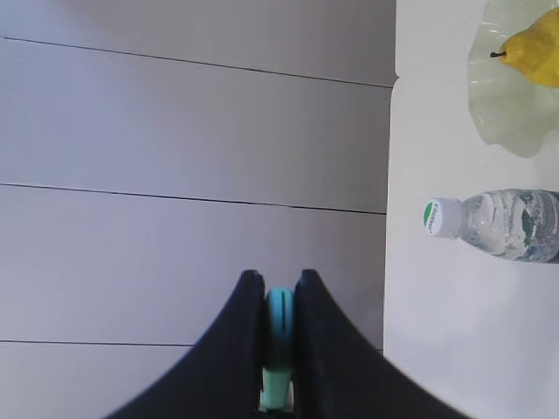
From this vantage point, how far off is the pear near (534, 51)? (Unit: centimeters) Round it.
~41cm.
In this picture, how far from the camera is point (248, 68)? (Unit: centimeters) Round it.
~147cm.
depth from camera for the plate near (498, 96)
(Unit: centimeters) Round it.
~52cm.
